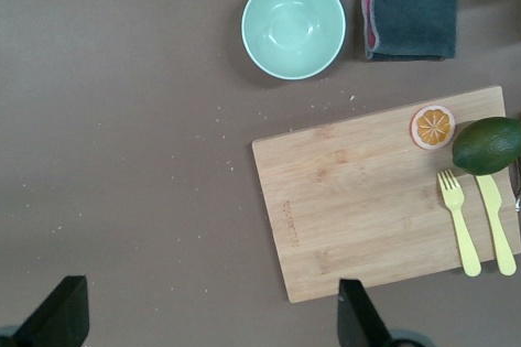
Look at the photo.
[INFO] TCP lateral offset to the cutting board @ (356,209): Right 16.3 centimeters
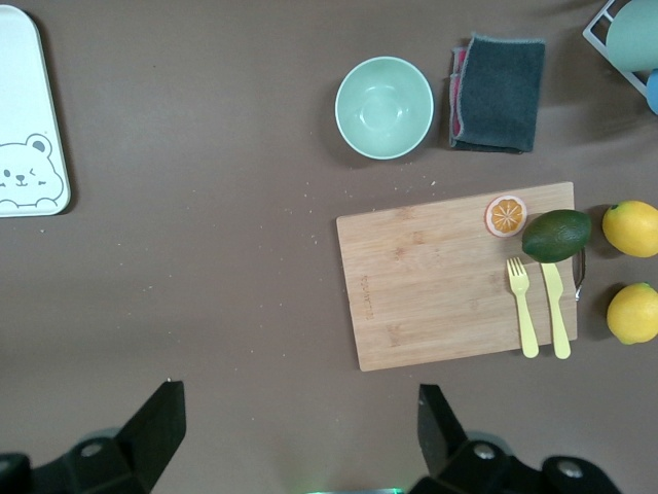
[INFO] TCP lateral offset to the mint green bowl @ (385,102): Right 8.4 centimeters
